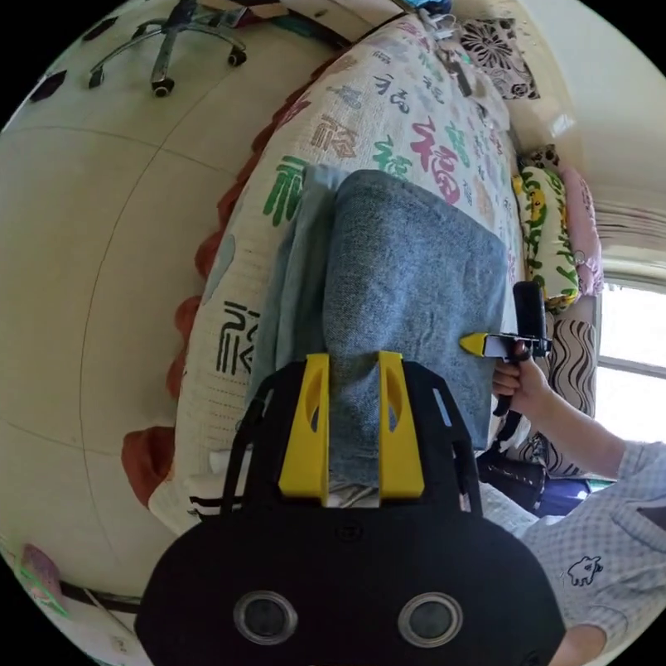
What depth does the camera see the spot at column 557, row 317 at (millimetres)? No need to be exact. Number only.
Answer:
1208
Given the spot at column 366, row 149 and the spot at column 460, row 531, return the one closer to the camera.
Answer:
spot at column 460, row 531
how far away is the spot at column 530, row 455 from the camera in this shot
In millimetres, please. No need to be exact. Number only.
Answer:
1098
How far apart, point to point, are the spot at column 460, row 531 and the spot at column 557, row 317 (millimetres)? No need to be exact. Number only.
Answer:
1999
